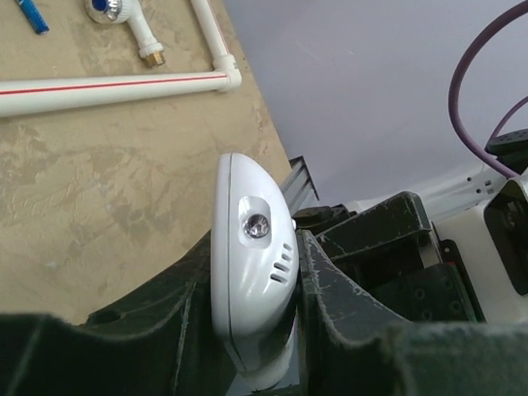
The white pipe fitting at (x=110, y=2) is to the right of the end effector, true? True or false? false
how far is the white pipe fitting at (x=110, y=2) in front of gripper along the direction its pointing
Answer in a sentence. The fingertips would draw level with the white pipe fitting at (x=110, y=2) after a forward move of 31.2 centimeters.
